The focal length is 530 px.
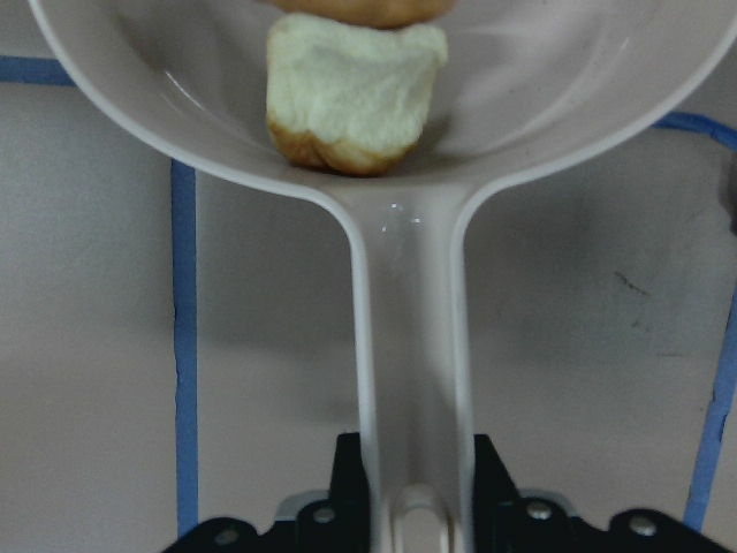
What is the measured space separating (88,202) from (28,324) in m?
0.06

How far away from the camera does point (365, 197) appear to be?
0.15 metres

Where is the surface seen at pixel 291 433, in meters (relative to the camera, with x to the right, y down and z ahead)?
(-0.036, 0.070, 0.242)

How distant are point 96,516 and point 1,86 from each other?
194 mm

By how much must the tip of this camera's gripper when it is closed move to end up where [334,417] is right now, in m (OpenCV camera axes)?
(-0.029, 0.005, 0.080)

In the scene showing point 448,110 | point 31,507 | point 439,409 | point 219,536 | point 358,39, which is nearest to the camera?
point 219,536

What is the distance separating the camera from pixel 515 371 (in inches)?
9.27

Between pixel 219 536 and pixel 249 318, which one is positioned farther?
pixel 249 318

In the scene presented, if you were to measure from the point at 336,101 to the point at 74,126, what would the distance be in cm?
12.1

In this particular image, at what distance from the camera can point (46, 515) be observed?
0.25 meters

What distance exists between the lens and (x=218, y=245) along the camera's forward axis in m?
0.23

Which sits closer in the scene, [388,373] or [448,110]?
[388,373]

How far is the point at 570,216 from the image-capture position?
221 mm

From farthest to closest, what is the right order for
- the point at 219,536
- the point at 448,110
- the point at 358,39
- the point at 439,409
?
the point at 448,110
the point at 358,39
the point at 439,409
the point at 219,536

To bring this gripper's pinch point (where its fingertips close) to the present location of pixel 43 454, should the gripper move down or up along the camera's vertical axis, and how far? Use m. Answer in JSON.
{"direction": "down", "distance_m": 0.024}

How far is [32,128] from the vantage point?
21.6 centimetres

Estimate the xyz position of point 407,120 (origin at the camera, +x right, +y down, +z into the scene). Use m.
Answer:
(0.011, -0.050, 0.168)

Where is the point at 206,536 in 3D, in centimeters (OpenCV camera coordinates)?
(-3.2, 5.0, 10.3)

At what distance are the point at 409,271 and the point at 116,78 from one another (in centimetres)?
10.5

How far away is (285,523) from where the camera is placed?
0.374 feet

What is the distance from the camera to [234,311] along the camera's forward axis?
23.1 cm

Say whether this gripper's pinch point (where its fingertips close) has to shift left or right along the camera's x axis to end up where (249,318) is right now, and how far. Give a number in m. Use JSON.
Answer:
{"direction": "left", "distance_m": 0.065}

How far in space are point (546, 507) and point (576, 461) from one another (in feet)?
0.48

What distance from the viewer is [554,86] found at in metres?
0.19

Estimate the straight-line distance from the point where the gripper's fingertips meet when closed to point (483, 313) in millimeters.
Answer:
89

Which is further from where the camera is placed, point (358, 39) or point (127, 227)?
point (127, 227)

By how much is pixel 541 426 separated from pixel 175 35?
21.6 centimetres
